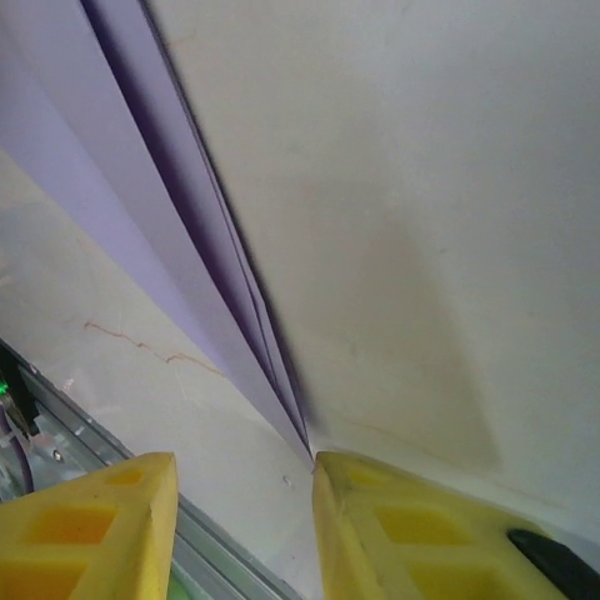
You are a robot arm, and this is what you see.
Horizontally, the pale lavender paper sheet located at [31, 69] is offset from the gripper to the left.
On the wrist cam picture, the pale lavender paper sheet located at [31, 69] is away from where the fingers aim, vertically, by 7 cm up.
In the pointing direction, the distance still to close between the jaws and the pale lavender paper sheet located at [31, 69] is 5 cm.
